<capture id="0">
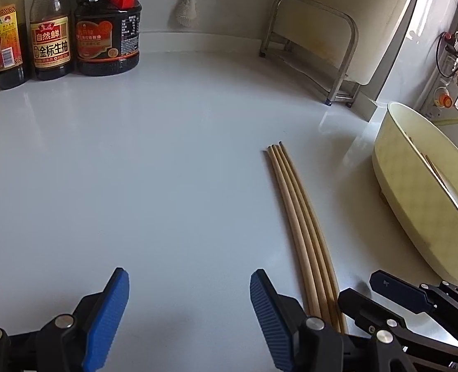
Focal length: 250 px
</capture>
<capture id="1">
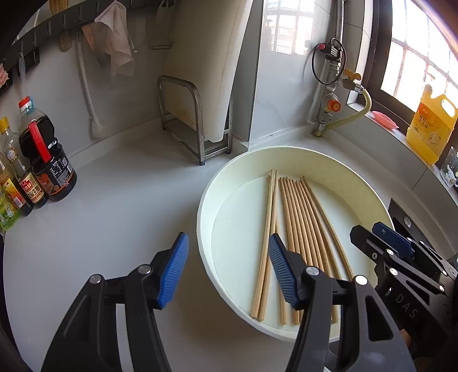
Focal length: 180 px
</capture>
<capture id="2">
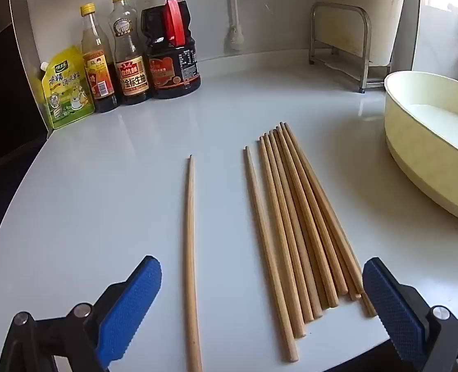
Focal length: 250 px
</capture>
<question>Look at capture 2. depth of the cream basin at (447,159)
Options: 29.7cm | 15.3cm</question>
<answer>15.3cm</answer>
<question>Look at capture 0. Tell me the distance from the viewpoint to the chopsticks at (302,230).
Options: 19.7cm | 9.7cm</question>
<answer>19.7cm</answer>
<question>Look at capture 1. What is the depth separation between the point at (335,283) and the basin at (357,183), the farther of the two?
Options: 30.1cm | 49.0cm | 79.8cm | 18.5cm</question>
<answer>18.5cm</answer>
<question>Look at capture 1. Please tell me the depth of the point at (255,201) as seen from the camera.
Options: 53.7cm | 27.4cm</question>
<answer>27.4cm</answer>
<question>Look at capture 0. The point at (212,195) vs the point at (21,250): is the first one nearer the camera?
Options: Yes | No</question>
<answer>No</answer>
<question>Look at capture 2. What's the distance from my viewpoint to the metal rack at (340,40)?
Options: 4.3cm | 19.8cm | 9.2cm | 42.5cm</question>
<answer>42.5cm</answer>
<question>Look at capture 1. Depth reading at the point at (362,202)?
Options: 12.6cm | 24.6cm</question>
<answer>24.6cm</answer>
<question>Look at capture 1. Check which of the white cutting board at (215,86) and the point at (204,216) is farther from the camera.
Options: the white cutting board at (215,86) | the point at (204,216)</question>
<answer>the white cutting board at (215,86)</answer>
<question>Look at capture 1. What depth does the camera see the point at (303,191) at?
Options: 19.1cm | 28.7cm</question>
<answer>28.7cm</answer>
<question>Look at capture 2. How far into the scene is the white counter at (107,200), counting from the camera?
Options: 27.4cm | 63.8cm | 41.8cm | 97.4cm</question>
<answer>27.4cm</answer>
